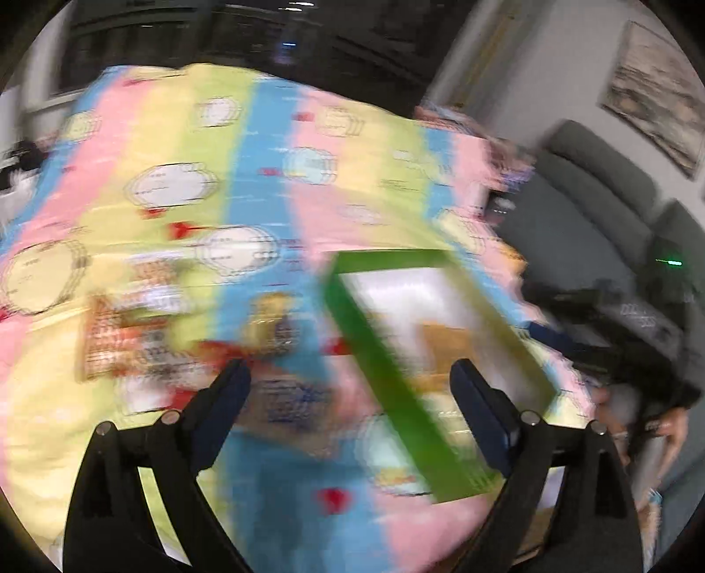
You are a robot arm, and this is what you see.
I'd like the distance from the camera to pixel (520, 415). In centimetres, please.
About 7.1 cm.
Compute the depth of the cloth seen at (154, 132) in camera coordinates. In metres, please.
I'd estimate 0.355 m.
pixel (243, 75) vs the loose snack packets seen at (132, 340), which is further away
It would be pixel (243, 75).
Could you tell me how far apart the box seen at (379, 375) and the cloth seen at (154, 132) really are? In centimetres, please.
I'd say 57.5 cm.
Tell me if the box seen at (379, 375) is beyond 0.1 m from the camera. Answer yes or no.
Yes
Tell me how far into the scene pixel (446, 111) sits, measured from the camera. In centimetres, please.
The camera is 72.1 cm from pixel (446, 111).
